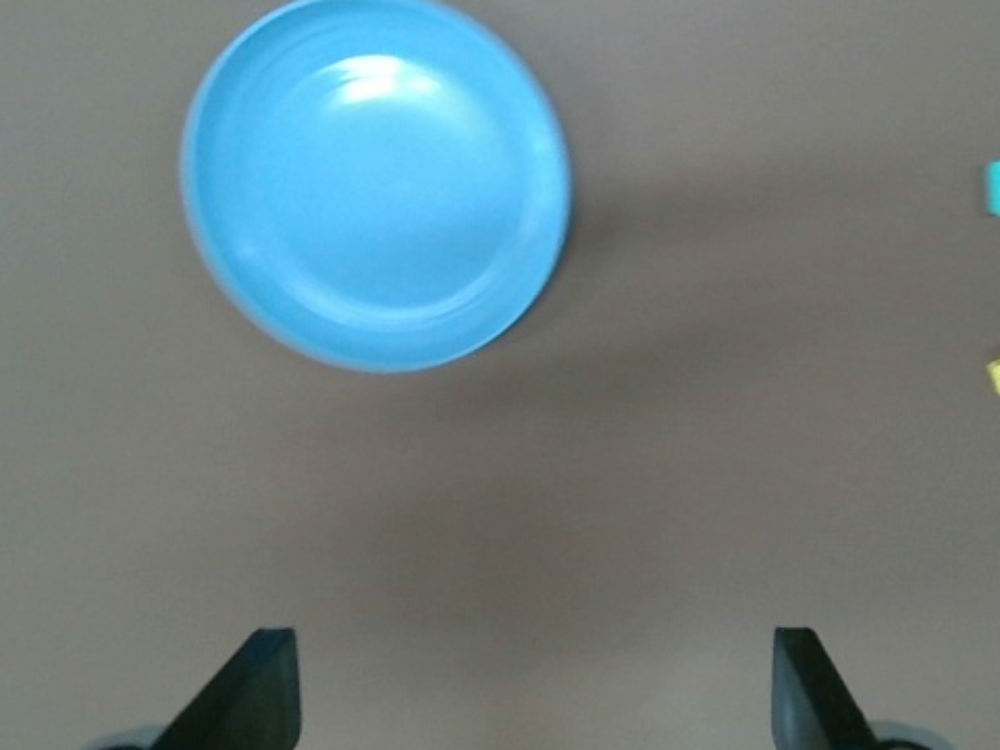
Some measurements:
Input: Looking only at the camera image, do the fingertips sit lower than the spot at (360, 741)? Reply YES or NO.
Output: NO
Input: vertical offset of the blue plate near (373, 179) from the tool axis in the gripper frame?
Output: up by 0.125 metres
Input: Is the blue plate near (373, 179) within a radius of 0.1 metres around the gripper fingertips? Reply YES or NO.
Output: NO
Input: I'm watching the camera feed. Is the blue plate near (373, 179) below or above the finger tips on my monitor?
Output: above
